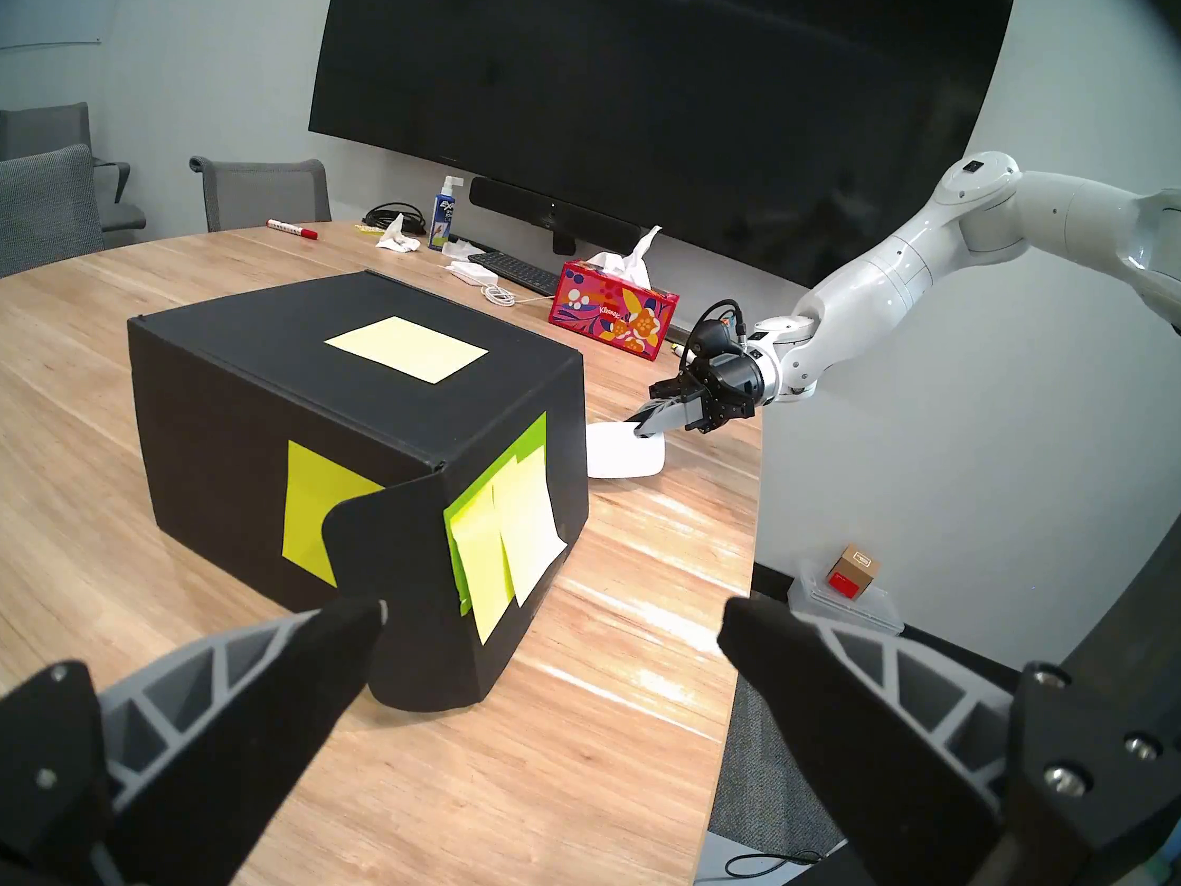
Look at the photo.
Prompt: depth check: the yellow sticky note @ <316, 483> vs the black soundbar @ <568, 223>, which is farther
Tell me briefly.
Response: The black soundbar, by depth.

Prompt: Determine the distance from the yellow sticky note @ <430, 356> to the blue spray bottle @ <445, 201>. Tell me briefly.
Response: Around 1.146 meters.

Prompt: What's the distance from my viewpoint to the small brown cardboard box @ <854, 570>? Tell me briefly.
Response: About 1.457 meters.

